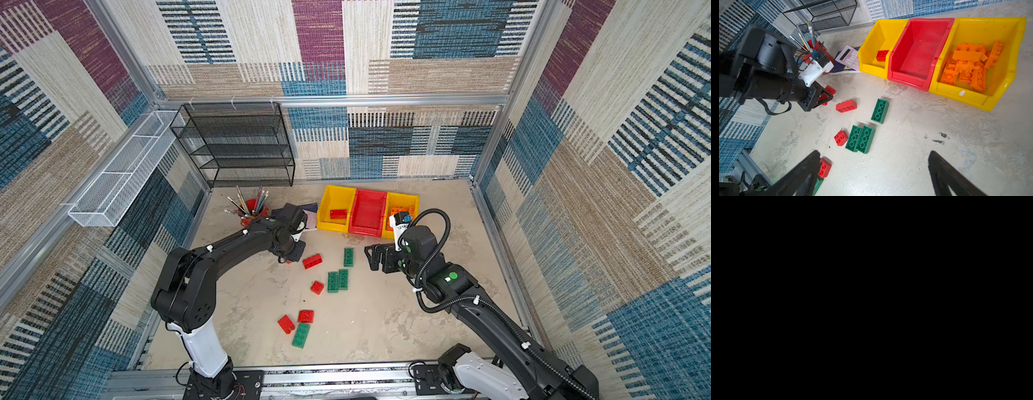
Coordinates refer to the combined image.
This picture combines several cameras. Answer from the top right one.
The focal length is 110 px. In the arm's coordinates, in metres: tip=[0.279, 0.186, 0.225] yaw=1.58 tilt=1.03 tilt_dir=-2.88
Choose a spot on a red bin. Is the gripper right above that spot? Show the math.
Red bin: at (923, 42)
Spot straight below the gripper: (906, 161)
Error right in the picture ≈ 0.104 m
Error up in the picture ≈ 0.327 m
Picture right, in the arm's axes = (cos(yaw), sin(yaw)) = (cos(1.58), sin(1.58)) = (-0.009, 1.000)
Picture up, in the arm's axes = (-sin(yaw), cos(yaw)) = (-1.000, -0.009)
Move = error right × picture right + error up × picture up = 0.104 × (-0.009, 1.000) + 0.327 × (-1.000, -0.009) = (-0.328, 0.101) m
Goal = tip + move = (0.279, 0.186) + (-0.328, 0.101) = (-0.049, 0.287) m
Distance to move = √((-0.328)² + 0.101²) = 0.343 m
Lined up (within 0.02 m)? 0.343 ≥ 0.02, so no
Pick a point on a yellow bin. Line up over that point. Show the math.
Yellow bin: at (868, 38)
Spot straight below the gripper: (906, 161)
Error right in the picture ≈ -0.067 m
Error up in the picture ≈ 0.345 m
Picture right, in the arm's axes = (cos(yaw), sin(yaw)) = (cos(1.58), sin(1.58)) = (-0.009, 1.000)
Picture up, in the arm's axes = (-sin(yaw), cos(yaw)) = (-1.000, -0.009)
Move = error right × picture right + error up × picture up = -0.067 × (-0.009, 1.000) + 0.345 × (-1.000, -0.009) = (-0.344, -0.070) m
Goal = tip + move = (0.279, 0.186) + (-0.344, -0.070) = (-0.065, 0.116) m
Distance to move = √((-0.344)² + (-0.070)²) = 0.351 m
Lined up before the move (within 0.02 m)? 0.351 ≥ 0.02, so no
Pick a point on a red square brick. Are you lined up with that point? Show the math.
Red square brick: at (841, 137)
Spot straight below the gripper: (906, 161)
Error right in the picture ≈ -0.182 m
Error up in the picture ≈ 0.060 m
Picture right, in the arm's axes = (cos(yaw), sin(yaw)) = (cos(1.58), sin(1.58)) = (-0.009, 1.000)
Picture up, in the arm's axes = (-sin(yaw), cos(yaw)) = (-1.000, -0.009)
Move = error right × picture right + error up × picture up = -0.182 × (-0.009, 1.000) + 0.060 × (-1.000, -0.009) = (-0.058, -0.183) m
Goal = tip + move = (0.279, 0.186) + (-0.058, -0.183) = (0.221, 0.003) m
Distance to move = √((-0.058)² + (-0.183)²) = 0.192 m
Lined up (within 0.02 m)? 0.192 ≥ 0.02, so no
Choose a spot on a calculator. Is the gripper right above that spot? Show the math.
Calculator: at (850, 57)
Spot straight below the gripper: (906, 161)
Error right in the picture ≈ -0.173 m
Error up in the picture ≈ 0.355 m
Picture right, in the arm's axes = (cos(yaw), sin(yaw)) = (cos(1.58), sin(1.58)) = (-0.009, 1.000)
Picture up, in the arm's axes = (-sin(yaw), cos(yaw)) = (-1.000, -0.009)
Move = error right × picture right + error up × picture up = -0.173 × (-0.009, 1.000) + 0.355 × (-1.000, -0.009) = (-0.353, -0.176) m
Goal = tip + move = (0.279, 0.186) + (-0.353, -0.176) = (-0.074, 0.010) m
Distance to move = √((-0.353)² + (-0.176)²) = 0.394 m
Lined up (within 0.02 m)? 0.394 ≥ 0.02, so no
